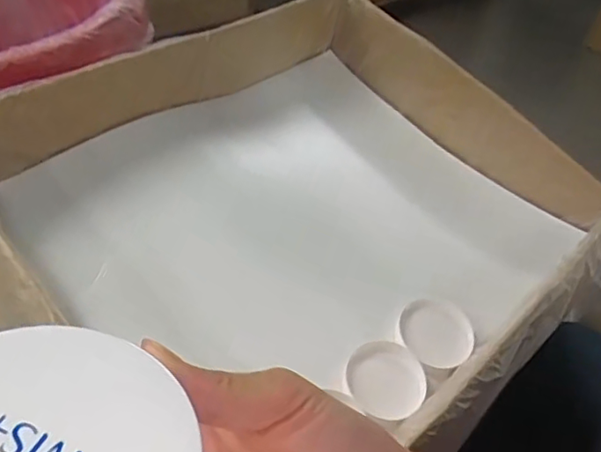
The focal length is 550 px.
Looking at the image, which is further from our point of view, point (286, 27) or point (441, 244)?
point (286, 27)

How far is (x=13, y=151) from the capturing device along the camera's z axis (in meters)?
0.56

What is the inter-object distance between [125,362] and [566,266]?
1.546 ft

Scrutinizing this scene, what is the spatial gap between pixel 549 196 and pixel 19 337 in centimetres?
63.3

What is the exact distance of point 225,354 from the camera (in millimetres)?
541

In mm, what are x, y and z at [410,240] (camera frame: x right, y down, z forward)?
(132, 17, 664)

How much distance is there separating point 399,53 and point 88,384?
672 millimetres

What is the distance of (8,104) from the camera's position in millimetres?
512

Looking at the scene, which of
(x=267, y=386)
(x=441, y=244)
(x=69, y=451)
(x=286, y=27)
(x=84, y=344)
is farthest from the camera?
(x=286, y=27)

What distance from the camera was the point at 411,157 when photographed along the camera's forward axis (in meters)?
0.73

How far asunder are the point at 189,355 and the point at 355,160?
328 mm

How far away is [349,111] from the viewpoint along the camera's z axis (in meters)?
0.76

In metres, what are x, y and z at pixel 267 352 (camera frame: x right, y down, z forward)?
(-0.034, 0.129, 0.562)

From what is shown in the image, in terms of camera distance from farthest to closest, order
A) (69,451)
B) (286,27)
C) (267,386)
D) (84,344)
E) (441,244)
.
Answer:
(286,27) > (441,244) > (267,386) > (84,344) > (69,451)

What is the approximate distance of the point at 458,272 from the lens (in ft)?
2.07

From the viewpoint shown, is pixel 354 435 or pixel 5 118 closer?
pixel 354 435

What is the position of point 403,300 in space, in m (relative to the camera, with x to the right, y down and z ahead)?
(0.116, 0.084, 0.622)

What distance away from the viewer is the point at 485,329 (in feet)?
1.92

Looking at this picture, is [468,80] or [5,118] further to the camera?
[468,80]

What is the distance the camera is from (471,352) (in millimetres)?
545

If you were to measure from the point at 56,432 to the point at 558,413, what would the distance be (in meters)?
0.75

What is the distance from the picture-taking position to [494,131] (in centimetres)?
65.9

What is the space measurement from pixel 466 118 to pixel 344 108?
0.17 m
